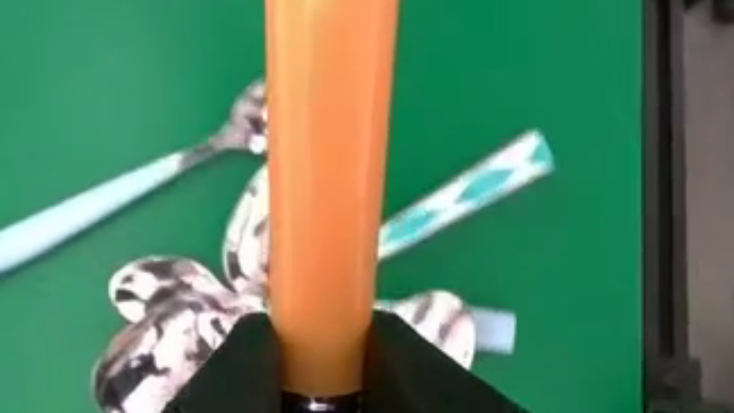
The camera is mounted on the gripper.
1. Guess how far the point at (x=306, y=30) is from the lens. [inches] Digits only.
3.2
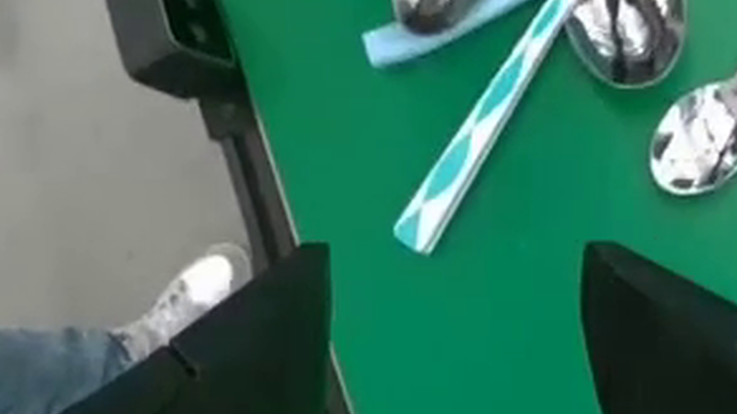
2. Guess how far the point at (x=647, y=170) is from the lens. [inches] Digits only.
11.1
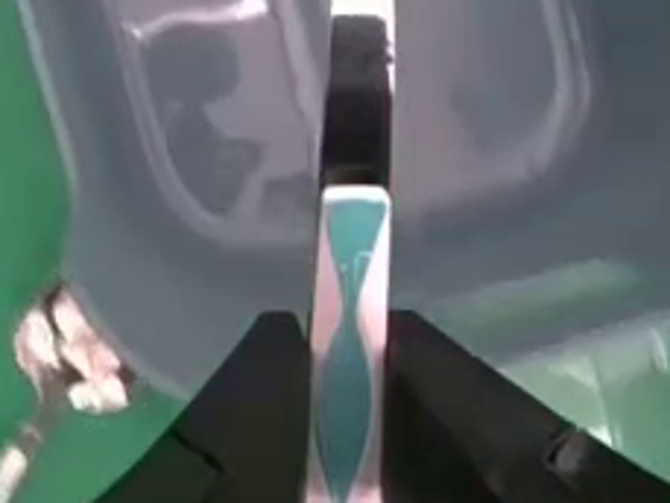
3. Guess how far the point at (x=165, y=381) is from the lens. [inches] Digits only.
6.8
